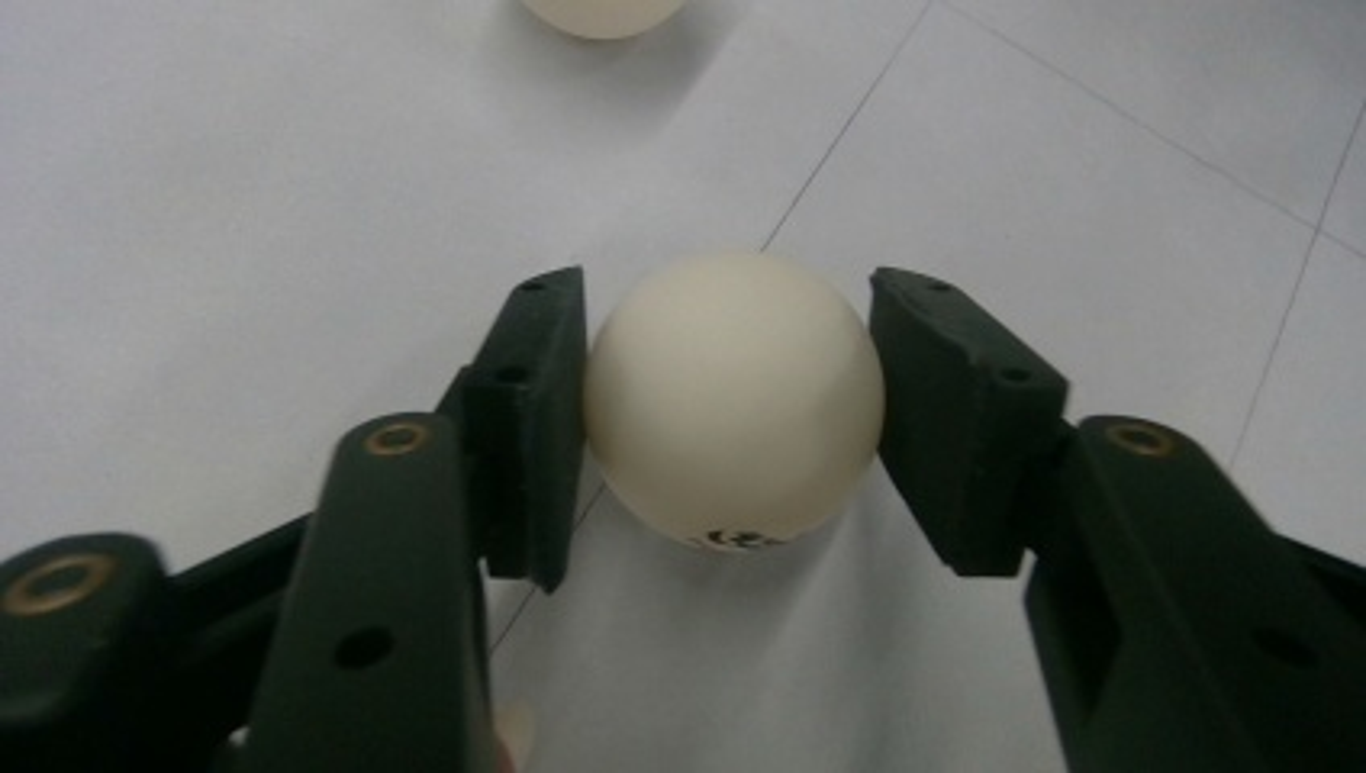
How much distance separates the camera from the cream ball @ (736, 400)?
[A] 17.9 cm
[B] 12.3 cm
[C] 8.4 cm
[C]
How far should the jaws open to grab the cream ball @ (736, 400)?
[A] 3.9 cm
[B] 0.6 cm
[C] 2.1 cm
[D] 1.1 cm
[A]
